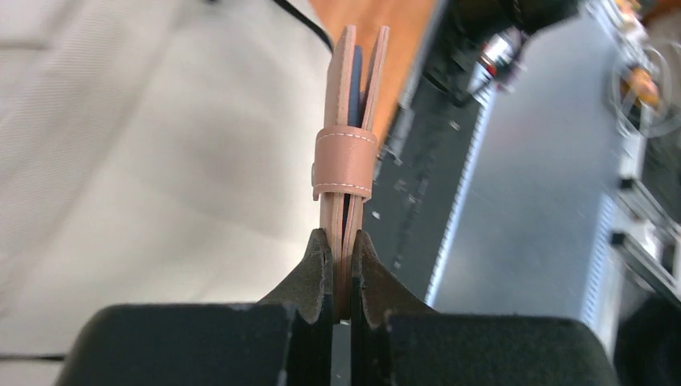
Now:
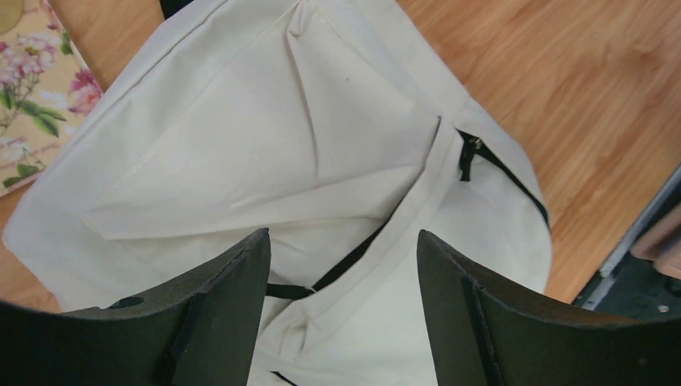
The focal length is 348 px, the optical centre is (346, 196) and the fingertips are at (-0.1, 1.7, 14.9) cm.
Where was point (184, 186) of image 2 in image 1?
out of view
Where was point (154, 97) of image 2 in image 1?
out of view
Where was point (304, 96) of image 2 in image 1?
out of view
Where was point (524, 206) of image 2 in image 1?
[305, 38]
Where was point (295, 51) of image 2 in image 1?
out of view
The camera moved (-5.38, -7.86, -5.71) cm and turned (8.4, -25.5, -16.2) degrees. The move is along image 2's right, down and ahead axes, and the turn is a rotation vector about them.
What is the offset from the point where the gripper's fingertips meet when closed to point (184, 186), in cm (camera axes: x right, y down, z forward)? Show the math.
In image 1: out of view, so can't triangulate
Depth ≈ 23.3 cm
Right of the camera ≈ -11.0 cm
Down from the camera ≈ -0.7 cm
Offset = (right, down, depth) − fingertips = (-11.0, -0.7, 23.3) − (-0.1, 1.7, 14.9) = (-10.9, -2.4, 8.4) cm
Between the fingers? no
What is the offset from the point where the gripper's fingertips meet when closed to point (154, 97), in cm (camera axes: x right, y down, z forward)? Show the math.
In image 1: out of view, so can't triangulate
Depth ≈ 22.9 cm
Right of the camera ≈ -12.8 cm
Down from the camera ≈ -6.5 cm
Offset = (right, down, depth) − fingertips = (-12.8, -6.5, 22.9) − (-0.1, 1.7, 14.9) = (-12.7, -8.2, 8.0) cm
Between the fingers? no
